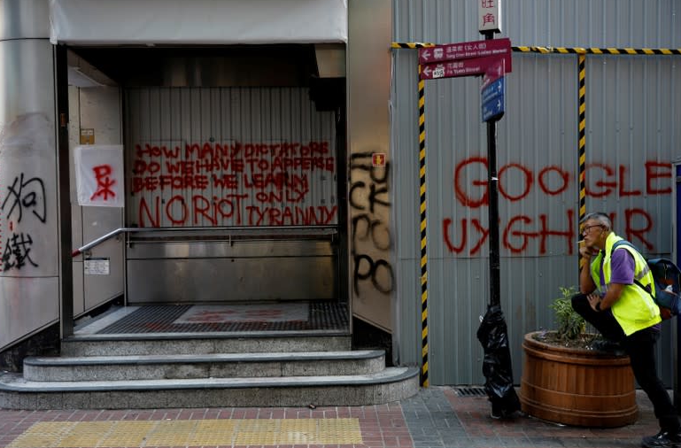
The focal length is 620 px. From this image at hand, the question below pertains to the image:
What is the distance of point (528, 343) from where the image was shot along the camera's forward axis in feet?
19.6

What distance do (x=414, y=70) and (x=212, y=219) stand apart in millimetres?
3879

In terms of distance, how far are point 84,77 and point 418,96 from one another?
14.9 feet

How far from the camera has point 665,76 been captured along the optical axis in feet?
23.1

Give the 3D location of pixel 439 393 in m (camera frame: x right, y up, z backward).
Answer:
(1.07, -1.83, -6.66)

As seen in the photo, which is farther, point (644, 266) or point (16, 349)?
point (16, 349)

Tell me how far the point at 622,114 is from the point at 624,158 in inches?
19.9

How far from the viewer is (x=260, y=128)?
30.0 feet

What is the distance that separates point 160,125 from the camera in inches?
357

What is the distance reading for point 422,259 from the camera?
687 cm

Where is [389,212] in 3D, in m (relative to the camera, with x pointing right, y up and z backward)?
(0.53, 0.13, -6.73)

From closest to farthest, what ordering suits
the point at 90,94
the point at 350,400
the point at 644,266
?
the point at 644,266 → the point at 350,400 → the point at 90,94

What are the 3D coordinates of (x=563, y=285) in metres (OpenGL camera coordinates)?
(2.53, -0.70, -7.00)

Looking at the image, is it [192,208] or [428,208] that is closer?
[428,208]

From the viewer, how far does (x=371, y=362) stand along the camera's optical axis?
6488 millimetres

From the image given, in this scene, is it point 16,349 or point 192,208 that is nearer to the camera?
point 16,349

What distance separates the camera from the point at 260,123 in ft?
30.0

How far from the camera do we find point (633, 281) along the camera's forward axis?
5185 millimetres

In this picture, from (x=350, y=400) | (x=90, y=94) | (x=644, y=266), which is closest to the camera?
(x=644, y=266)

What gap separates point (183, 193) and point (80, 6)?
3140mm

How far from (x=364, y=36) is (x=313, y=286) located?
3837 mm

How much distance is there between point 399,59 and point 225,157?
3381mm

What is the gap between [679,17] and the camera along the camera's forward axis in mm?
7048
